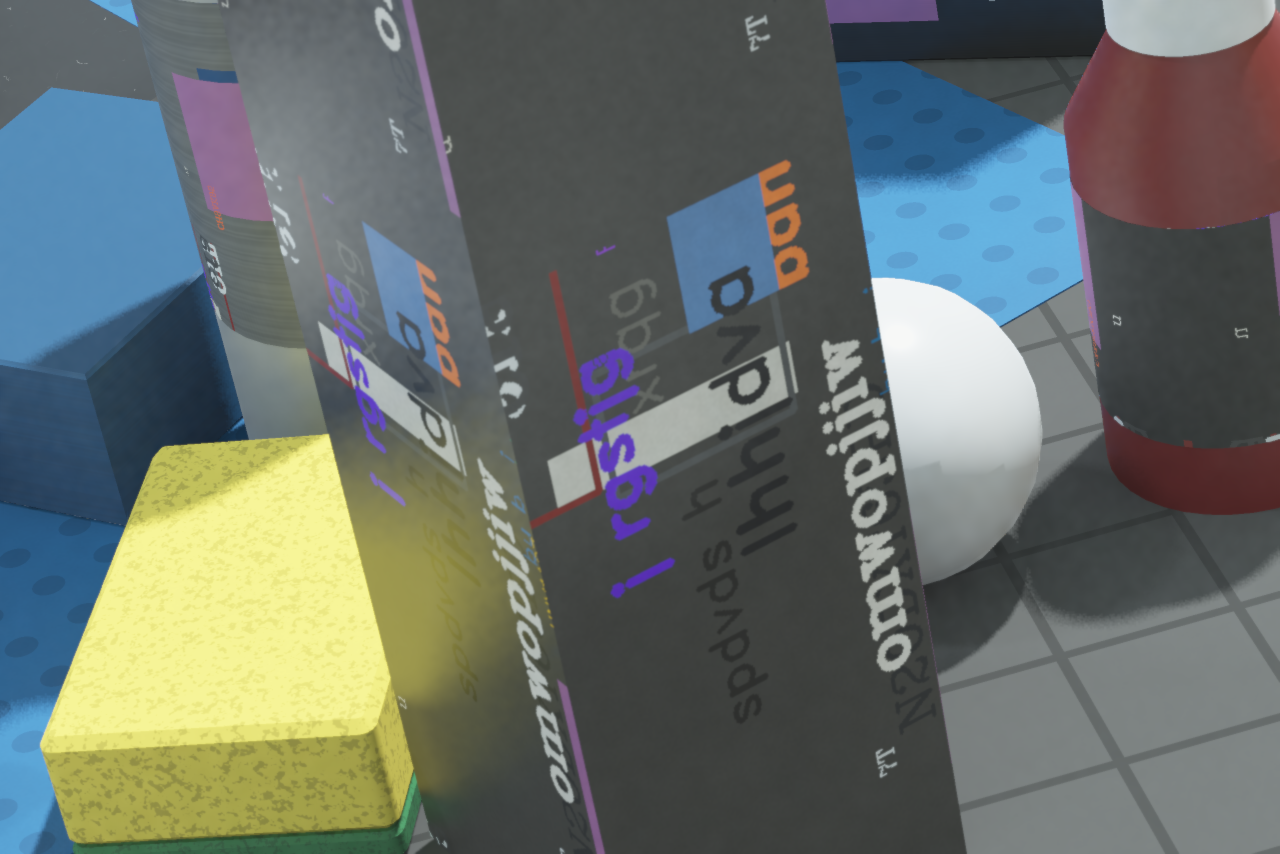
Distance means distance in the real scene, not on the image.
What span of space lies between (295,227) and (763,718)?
4.22 inches

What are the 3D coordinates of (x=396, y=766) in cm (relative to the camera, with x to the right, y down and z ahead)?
(-4.2, 5.9, 71.8)

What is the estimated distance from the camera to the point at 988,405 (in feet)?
2.405

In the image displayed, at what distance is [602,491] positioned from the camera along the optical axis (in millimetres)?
621

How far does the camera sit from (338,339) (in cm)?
65.4

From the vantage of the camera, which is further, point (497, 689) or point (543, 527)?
point (497, 689)

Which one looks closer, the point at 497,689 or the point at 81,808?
the point at 497,689

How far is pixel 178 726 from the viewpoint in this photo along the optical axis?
713 millimetres

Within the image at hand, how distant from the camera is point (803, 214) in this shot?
62.1 cm

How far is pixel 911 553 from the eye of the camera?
2.168ft

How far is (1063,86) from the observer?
0.910 m

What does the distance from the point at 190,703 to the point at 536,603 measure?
0.365 feet

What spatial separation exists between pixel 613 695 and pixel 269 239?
17.4cm

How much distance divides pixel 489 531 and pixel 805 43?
0.090 meters

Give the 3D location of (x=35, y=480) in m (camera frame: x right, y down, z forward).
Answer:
(-0.121, 0.011, 0.831)

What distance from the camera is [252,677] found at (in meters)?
0.721

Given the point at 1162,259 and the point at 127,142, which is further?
the point at 127,142
